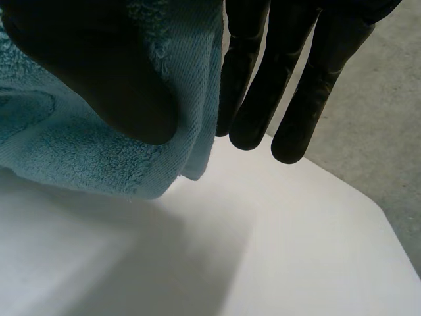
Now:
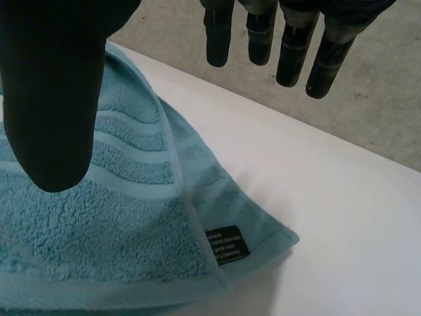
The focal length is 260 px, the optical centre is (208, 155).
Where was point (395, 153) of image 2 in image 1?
[345, 173]
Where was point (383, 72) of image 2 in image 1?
[343, 95]
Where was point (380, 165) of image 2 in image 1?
[330, 184]
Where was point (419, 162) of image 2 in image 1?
[364, 185]
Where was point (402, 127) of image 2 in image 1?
[354, 150]
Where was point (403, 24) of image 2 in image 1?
[365, 54]
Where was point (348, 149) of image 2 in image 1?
[303, 164]
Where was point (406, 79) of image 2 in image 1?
[363, 106]
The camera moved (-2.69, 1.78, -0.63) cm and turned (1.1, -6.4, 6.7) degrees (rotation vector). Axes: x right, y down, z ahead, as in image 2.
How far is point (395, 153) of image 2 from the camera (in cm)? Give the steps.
Same point in image 1: (345, 173)
Lens distortion: small
Without the rotation = (345, 173) rotated by (-1.1, 6.4, -6.7) degrees = (386, 160)
Disparity in x = 386 - 395 = -9 px, too small to triangulate
Estimated depth ≈ 60.7 cm
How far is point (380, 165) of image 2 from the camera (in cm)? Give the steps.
Same point in image 1: (330, 184)
Lens distortion: small
Without the rotation = (330, 184) rotated by (-1.1, 6.4, -6.7) degrees = (371, 174)
Disparity in x = 371 - 380 = -9 px, too small to triangulate
Estimated depth ≈ 57.6 cm
